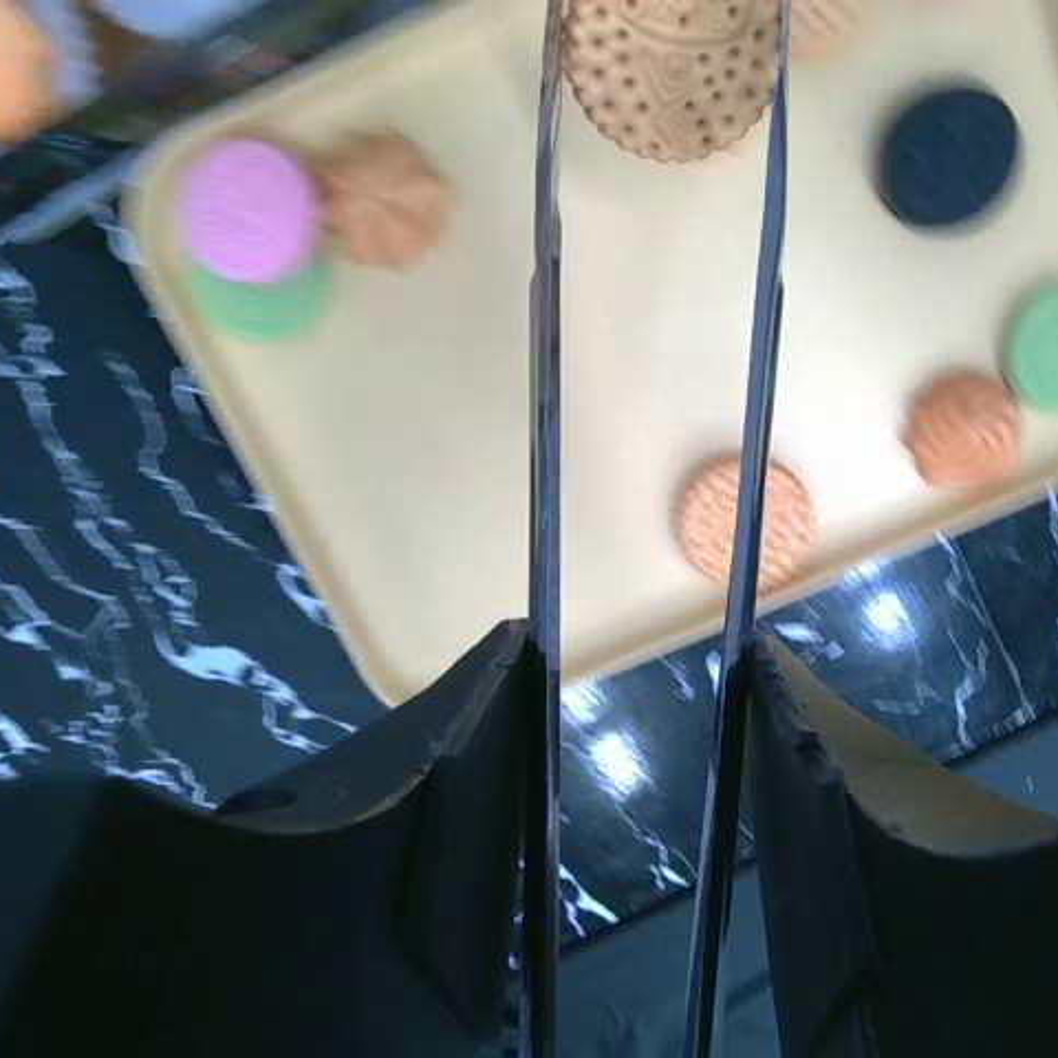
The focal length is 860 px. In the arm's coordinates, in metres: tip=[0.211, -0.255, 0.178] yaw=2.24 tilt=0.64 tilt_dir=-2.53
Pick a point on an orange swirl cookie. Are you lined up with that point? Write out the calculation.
Orange swirl cookie: pixel (962, 435)
Where the gripper would land if lowered straight down: (626, 487)
Offset right in the image ≈ 0.115 m
Offset up in the image ≈ 0.021 m
Image right, in the arm's axes = (cos(yaw), sin(yaw)) = (cos(2.24), sin(2.24)) = (-0.620, 0.784)
Image up, in the arm's axes = (-sin(yaw), cos(yaw)) = (-0.784, -0.620)
Move = offset right * image right + offset up * image up = 0.115 * (-0.620, 0.784) + 0.021 * (-0.784, -0.620) = (-0.088, 0.077) m
Target = tip + move = (0.211, -0.255) + (-0.088, 0.077) = (0.123, -0.178) m
Distance to move = sqrt((-0.088)^2 + 0.077^2) = 0.117 m
Lined up (within 0.02 m)? 0.117 >= 0.02, so no
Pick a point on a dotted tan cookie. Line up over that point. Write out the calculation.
Dotted tan cookie: pixel (673, 78)
Where the gripper would land if lowered straight down: (626, 487)
Offset right in the image ≈ 0.008 m
Offset up in the image ≈ 0.108 m
Image right, in the arm's axes = (cos(yaw), sin(yaw)) = (cos(2.24), sin(2.24)) = (-0.620, 0.784)
Image up, in the arm's axes = (-sin(yaw), cos(yaw)) = (-0.784, -0.620)
Move = offset right * image right + offset up * image up = 0.008 * (-0.620, 0.784) + 0.108 * (-0.784, -0.620) = (-0.090, -0.061) m
Target = tip + move = (0.211, -0.255) + (-0.090, -0.061) = (0.121, -0.316) m
Distance to move = sqrt((-0.090)^2 + (-0.061)^2) = 0.109 m
Lined up before the move (within 0.02 m)? 0.109 >= 0.02, so no
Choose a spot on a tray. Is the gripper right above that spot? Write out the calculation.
Tray: pixel (378, 428)
Where the gripper would land if lowered straight down: (626, 487)
Offset right in the image ≈ -0.087 m
Offset up in the image ≈ 0.020 m
Image right, in the arm's axes = (cos(yaw), sin(yaw)) = (cos(2.24), sin(2.24)) = (-0.620, 0.784)
Image up, in the arm's axes = (-sin(yaw), cos(yaw)) = (-0.784, -0.620)
Move = offset right * image right + offset up * image up = -0.087 * (-0.620, 0.784) + 0.020 * (-0.784, -0.620) = (0.038, -0.081) m
Target = tip + move = (0.211, -0.255) + (0.038, -0.081) = (0.249, -0.336) m
Distance to move = sqrt(0.038^2 + (-0.081)^2) = 0.089 m
Lined up (within 0.02 m)? 0.089 >= 0.02, so no
